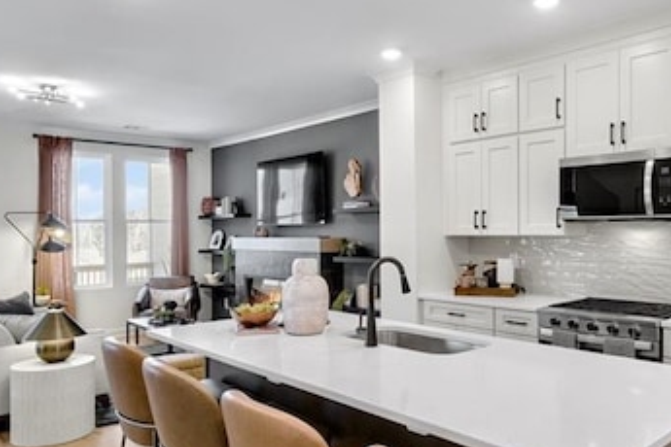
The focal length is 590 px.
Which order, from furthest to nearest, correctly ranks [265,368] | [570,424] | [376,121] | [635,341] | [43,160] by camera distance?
1. [43,160]
2. [376,121]
3. [635,341]
4. [265,368]
5. [570,424]

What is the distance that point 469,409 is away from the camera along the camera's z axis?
1.50 metres

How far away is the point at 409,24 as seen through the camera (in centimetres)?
367

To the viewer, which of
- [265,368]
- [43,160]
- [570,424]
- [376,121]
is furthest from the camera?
[43,160]

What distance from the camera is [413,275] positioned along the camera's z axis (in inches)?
179

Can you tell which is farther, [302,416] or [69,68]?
[69,68]

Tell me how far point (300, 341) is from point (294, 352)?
24 cm

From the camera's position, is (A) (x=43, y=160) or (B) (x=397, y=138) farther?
(A) (x=43, y=160)

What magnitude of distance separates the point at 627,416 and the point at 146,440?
6.22 feet

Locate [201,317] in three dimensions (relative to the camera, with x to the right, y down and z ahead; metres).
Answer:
(-1.83, 1.34, 8.55)

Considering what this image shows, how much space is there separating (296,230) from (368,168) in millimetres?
1631

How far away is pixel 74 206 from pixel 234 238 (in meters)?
2.01

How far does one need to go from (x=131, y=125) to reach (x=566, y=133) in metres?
5.50

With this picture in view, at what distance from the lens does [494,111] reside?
14.0 feet

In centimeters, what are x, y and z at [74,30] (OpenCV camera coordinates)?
(-163, -123, 403)

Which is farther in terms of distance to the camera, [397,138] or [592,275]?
[397,138]

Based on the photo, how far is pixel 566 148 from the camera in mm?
3775

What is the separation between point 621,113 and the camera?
3474 millimetres

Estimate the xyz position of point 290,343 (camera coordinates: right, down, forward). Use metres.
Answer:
(-0.17, 0.50, 2.49)

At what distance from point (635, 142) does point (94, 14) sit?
3.34m

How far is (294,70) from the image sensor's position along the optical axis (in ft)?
16.0

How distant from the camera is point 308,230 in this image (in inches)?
279

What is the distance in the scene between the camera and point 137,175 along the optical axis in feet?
27.8
